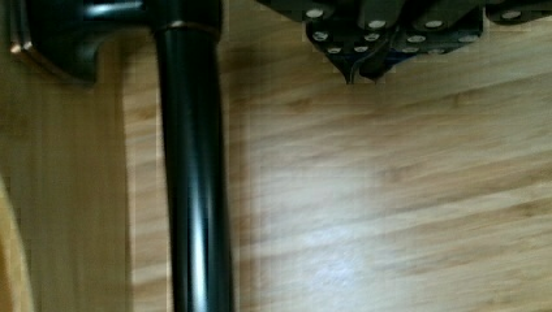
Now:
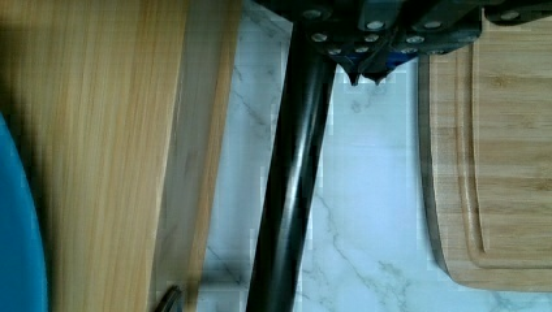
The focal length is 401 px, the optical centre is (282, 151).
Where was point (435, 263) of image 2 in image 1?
out of view
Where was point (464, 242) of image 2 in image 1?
out of view
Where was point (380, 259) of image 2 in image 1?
out of view
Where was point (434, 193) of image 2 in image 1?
out of view
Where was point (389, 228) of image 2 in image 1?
out of view
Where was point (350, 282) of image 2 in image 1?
out of view
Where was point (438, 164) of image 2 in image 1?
out of view
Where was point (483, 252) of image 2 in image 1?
out of view
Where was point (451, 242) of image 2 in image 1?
out of view
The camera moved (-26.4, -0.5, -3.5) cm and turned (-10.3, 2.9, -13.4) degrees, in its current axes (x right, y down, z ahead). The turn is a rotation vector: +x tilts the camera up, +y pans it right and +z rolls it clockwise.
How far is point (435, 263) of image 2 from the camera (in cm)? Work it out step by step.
In image 1: out of view, so can't triangulate
Estimated depth ≈ 25.1 cm
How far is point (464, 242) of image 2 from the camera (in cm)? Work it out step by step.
In image 1: out of view, so can't triangulate
Estimated depth ≈ 23.8 cm
